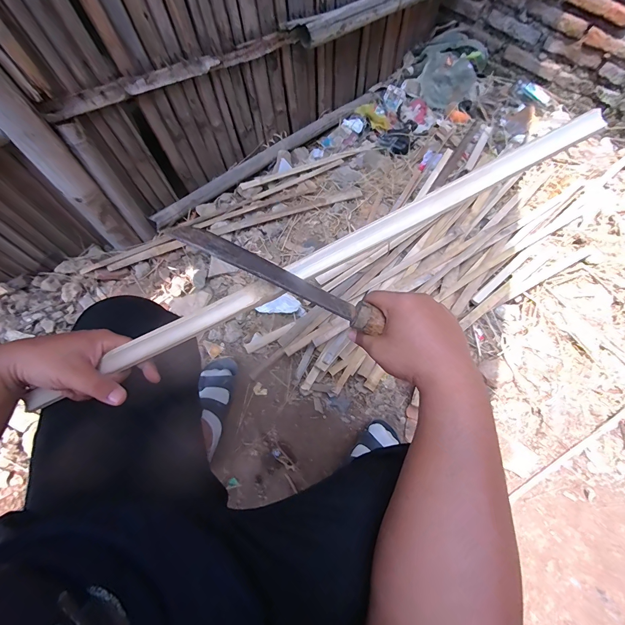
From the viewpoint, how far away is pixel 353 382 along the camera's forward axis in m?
0.800

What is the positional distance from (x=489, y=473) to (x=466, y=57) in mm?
1557

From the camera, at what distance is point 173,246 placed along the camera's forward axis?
2.987 ft

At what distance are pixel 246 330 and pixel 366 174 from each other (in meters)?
0.658

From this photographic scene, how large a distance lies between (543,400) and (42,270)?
1330 millimetres

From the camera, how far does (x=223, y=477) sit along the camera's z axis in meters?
0.723

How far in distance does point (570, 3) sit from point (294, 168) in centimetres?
100.0

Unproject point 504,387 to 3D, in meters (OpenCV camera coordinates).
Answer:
(0.466, 0.183, 0.775)

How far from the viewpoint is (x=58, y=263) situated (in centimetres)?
88.7

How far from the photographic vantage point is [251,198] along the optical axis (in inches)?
39.04

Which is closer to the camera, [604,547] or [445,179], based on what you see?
[604,547]

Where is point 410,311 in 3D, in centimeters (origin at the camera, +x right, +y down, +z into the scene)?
(9.6, -0.1, 31.3)

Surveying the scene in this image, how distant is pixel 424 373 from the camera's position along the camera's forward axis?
286 mm

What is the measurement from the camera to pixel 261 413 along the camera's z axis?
0.779 m

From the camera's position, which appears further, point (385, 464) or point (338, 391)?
point (338, 391)

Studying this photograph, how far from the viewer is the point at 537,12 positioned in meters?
1.064

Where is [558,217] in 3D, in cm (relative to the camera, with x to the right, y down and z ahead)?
(72.3, -27.9, 93.9)

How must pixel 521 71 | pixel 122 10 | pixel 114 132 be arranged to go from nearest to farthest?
pixel 122 10
pixel 114 132
pixel 521 71

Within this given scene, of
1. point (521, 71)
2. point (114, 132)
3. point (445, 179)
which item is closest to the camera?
point (114, 132)

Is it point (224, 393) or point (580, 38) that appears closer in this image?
point (224, 393)

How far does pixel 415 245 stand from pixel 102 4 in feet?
2.798

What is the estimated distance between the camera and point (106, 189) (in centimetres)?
77.1

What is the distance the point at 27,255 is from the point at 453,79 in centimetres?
150.7
